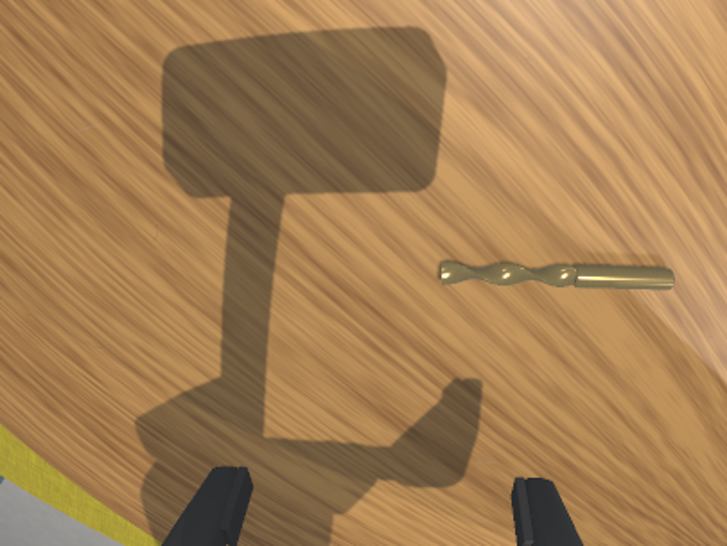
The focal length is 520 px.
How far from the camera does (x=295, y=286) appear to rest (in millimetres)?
166

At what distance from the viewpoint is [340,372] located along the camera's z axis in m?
0.180

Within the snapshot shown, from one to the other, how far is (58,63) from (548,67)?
15.0 cm

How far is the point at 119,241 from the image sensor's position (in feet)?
0.549

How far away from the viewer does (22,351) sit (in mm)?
201

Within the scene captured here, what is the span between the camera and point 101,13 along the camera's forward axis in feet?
0.433

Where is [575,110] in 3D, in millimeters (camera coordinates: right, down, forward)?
(57, -45, 129)

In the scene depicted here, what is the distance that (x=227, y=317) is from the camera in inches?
6.90

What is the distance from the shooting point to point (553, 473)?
0.192m

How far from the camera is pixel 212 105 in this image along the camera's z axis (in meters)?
0.142

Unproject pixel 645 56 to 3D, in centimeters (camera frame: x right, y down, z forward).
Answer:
(7.5, -6.1, 11.8)

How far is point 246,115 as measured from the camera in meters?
0.142

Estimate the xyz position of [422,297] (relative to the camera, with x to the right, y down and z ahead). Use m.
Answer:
(0.019, 0.008, 0.162)
